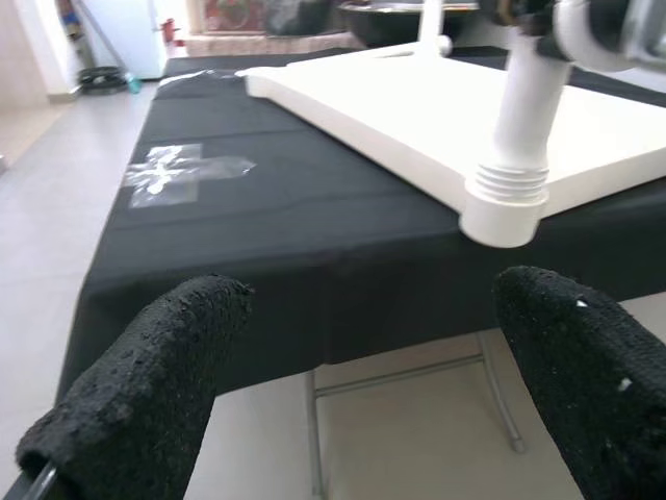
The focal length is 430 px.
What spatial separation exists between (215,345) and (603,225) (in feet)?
1.198

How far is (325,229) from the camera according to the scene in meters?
0.334

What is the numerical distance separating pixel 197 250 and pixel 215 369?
9.26 inches

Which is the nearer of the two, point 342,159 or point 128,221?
point 128,221

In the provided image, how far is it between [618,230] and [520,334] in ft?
1.094

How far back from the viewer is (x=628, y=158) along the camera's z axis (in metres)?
0.367

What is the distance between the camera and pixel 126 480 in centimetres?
5.7

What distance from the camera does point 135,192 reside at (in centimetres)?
38.3

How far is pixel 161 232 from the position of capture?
0.326 m

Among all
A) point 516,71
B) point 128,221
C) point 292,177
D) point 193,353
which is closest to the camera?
point 193,353

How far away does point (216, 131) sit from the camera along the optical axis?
529mm

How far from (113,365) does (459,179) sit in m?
0.323

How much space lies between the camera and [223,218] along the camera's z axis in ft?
1.138

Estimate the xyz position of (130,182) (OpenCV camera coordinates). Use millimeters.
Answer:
(-196, -63, 400)

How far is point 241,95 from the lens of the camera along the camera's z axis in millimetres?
678

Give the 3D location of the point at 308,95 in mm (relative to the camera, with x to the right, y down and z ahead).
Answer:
(-37, -203, 554)

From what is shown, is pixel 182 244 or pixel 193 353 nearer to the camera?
pixel 193 353
